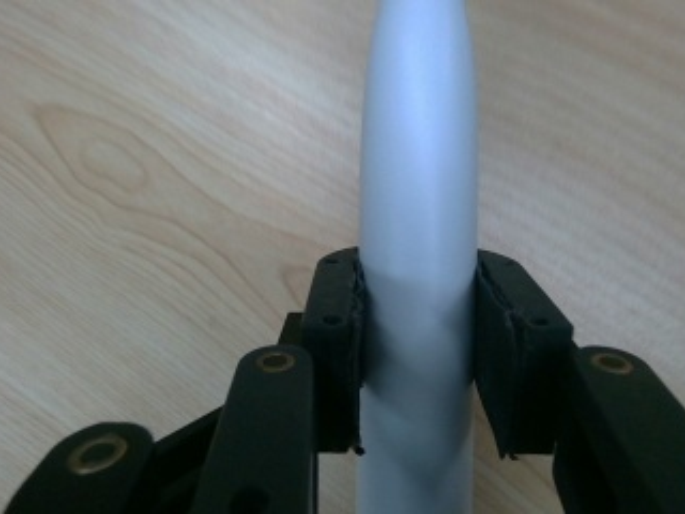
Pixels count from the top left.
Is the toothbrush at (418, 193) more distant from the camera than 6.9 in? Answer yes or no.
no
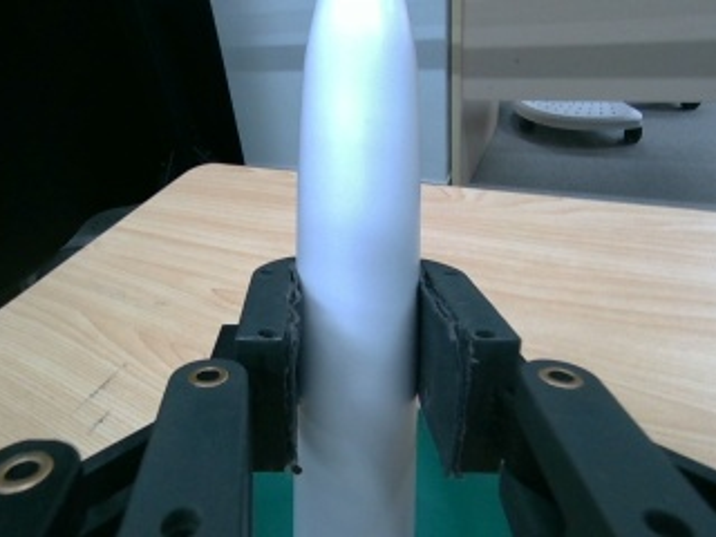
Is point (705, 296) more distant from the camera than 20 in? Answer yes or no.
no
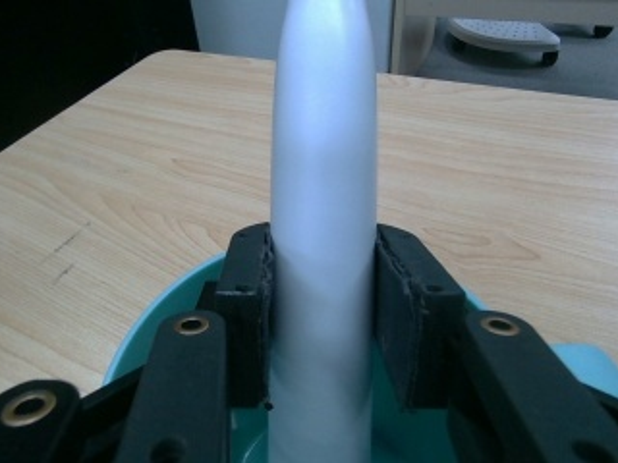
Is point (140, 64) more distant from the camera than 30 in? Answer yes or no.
no
